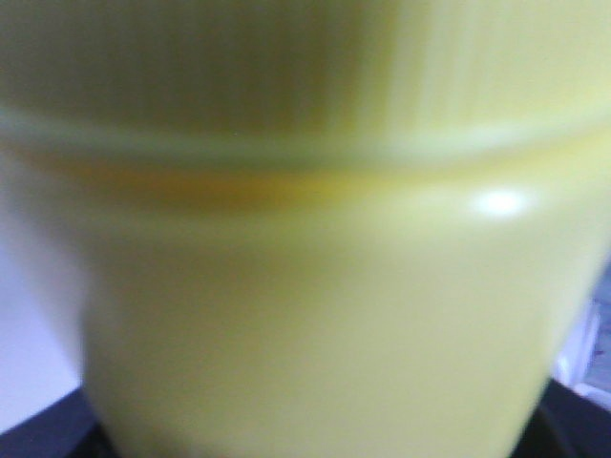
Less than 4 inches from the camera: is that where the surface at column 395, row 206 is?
no
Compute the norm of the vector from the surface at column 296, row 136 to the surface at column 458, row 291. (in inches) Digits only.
2.4
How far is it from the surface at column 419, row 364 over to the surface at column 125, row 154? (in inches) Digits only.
3.1
